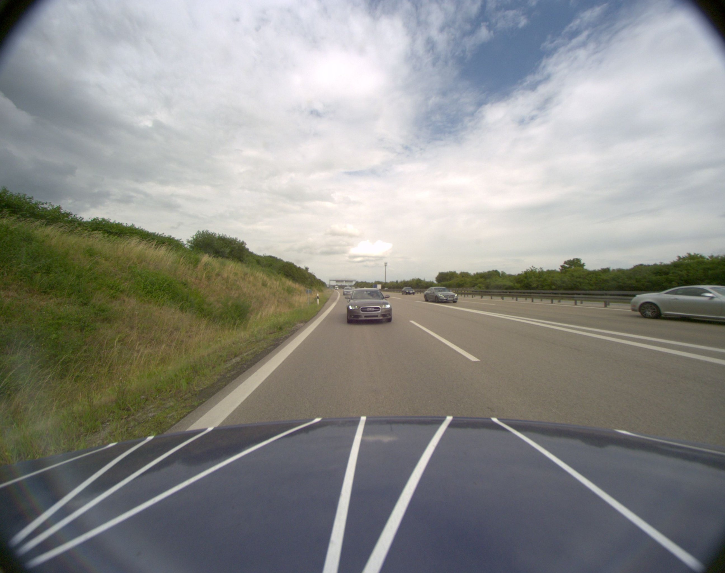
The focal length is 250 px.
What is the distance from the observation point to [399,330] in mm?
9416

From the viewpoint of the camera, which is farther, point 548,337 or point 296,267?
point 296,267

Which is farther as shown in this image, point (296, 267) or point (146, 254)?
point (296, 267)

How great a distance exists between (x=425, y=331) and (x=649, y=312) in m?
9.59

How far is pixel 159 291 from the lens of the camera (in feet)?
35.0

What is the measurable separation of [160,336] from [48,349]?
105 inches

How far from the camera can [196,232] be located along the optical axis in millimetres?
40489

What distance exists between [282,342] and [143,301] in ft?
19.6

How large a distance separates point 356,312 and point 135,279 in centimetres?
956

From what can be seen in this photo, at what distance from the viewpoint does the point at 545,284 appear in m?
44.9

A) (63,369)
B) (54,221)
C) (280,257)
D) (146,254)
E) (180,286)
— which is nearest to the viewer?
(63,369)

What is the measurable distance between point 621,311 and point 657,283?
26491 millimetres

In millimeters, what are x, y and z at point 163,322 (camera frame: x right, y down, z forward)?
(-6682, 1106, 8495)

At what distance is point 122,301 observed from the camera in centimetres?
895

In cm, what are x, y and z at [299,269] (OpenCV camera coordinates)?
(-1459, -446, 5814)

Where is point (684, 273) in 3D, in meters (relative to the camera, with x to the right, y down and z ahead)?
(33.83, -1.69, 26.87)

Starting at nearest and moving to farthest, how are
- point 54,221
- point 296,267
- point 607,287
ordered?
1. point 54,221
2. point 607,287
3. point 296,267

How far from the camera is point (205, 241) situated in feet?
129

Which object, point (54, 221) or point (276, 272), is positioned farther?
point (276, 272)

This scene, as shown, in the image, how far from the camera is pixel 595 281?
1406 inches

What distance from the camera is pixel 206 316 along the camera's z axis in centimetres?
1132

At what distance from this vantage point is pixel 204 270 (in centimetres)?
1726

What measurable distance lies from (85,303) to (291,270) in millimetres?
43594
